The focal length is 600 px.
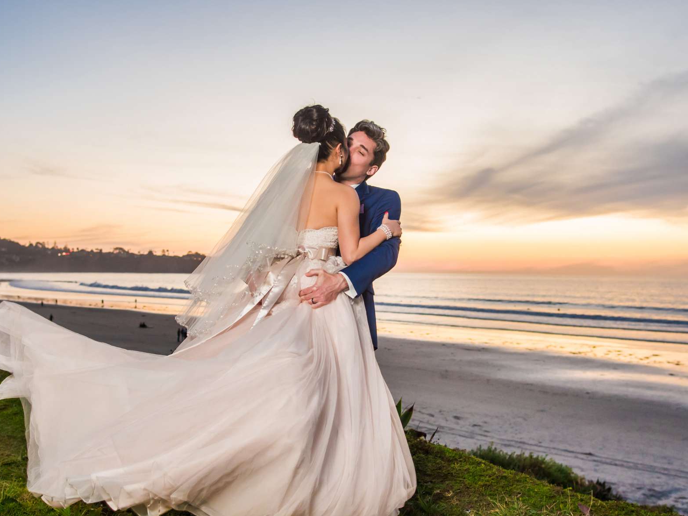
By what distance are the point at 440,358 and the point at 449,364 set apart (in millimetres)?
1157

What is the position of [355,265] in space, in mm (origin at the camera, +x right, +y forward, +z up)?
(65, 3510, -48)

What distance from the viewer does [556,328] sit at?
31.5 m

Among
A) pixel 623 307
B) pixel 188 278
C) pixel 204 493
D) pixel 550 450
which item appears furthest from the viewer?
pixel 623 307

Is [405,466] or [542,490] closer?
[405,466]

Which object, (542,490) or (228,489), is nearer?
(228,489)

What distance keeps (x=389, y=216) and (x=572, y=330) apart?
29.3 meters

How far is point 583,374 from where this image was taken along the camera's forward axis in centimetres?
1717

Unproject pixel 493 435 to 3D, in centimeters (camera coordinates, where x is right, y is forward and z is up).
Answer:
(251, 1019, -302)

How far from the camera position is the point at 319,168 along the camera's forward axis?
12.2 ft

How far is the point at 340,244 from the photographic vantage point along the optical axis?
3.58m

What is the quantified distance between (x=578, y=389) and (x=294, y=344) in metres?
13.6

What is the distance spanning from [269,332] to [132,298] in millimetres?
46979

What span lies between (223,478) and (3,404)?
5.12 metres

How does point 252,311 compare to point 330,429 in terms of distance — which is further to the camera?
point 252,311

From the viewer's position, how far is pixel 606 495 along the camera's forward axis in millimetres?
5940

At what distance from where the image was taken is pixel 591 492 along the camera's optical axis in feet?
17.4

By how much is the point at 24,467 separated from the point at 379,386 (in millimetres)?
3102

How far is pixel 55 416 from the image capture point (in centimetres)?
307

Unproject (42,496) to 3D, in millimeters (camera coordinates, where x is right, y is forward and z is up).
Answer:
(-1444, 2720, -1145)

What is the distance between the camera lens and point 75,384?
10.3 feet

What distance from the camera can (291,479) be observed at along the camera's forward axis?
8.70ft

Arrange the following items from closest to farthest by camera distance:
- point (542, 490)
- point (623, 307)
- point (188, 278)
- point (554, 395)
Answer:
1. point (188, 278)
2. point (542, 490)
3. point (554, 395)
4. point (623, 307)
